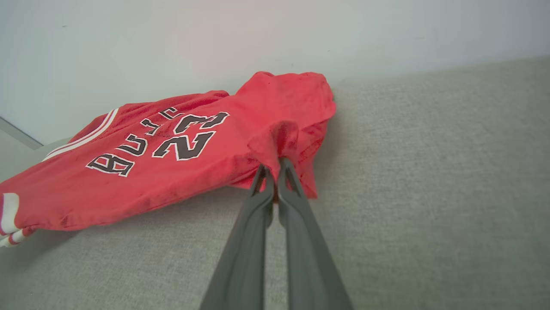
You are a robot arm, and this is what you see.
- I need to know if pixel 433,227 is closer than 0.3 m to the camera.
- Yes
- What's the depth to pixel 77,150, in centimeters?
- It's roughly 28.1 cm from the lens.
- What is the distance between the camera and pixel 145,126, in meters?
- The depth is 0.307 m.
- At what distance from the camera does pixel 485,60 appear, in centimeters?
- Roughly 32.9 cm from the viewpoint.
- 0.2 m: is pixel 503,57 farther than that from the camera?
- Yes
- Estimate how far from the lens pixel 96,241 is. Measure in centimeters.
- That's 18.6 cm.
